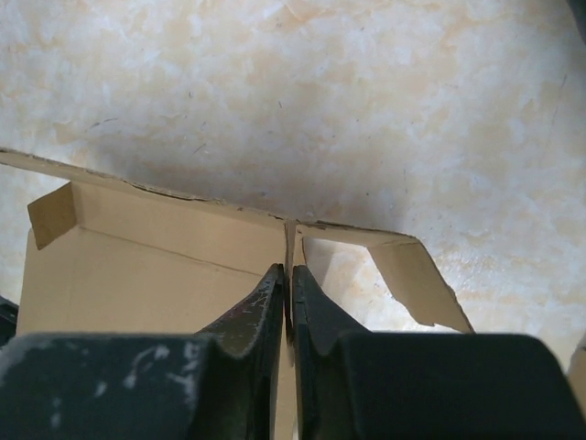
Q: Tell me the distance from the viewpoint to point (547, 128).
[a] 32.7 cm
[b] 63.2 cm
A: a
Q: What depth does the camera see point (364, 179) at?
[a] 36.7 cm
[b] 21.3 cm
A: a
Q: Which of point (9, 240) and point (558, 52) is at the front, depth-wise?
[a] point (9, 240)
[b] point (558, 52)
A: b
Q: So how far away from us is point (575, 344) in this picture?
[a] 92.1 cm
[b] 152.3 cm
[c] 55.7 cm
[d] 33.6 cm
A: d
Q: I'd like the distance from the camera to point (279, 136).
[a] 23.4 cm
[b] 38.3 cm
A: b
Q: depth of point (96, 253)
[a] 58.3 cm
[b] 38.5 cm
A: b
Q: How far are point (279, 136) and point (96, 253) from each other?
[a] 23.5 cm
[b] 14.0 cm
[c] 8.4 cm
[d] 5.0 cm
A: a
